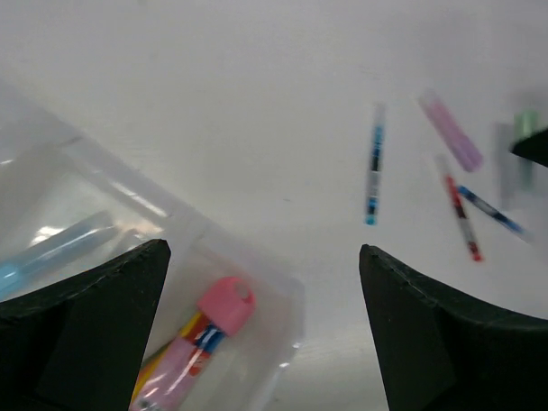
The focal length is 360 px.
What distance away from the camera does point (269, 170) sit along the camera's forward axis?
357 mm

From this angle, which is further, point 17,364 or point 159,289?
point 159,289

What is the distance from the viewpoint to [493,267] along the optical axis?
446mm

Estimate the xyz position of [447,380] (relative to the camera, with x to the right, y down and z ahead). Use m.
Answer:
(0.036, 0.037, 0.072)

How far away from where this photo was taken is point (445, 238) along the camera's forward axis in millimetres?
424

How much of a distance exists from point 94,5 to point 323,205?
28.4cm

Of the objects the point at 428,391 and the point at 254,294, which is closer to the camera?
the point at 428,391

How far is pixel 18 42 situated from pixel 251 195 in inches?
9.21

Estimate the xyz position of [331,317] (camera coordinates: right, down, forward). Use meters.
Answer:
(0.059, 0.116, 0.364)

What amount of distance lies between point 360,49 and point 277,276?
0.28 meters

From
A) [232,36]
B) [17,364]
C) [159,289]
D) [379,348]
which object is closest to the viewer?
[17,364]

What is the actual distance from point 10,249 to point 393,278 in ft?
0.97

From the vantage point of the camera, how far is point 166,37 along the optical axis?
1.100ft

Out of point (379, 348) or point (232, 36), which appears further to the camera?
point (232, 36)

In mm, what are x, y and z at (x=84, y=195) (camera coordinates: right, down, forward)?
(-159, -9, 296)

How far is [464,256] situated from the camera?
1.414 ft

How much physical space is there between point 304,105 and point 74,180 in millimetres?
232

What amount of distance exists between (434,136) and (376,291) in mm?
368

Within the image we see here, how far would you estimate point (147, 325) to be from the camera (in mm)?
129

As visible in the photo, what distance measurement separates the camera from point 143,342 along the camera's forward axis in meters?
0.13

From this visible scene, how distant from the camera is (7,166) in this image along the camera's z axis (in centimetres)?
21.8

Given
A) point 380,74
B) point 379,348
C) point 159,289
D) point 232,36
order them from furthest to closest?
point 380,74
point 232,36
point 159,289
point 379,348

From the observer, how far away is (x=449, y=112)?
44.4 cm
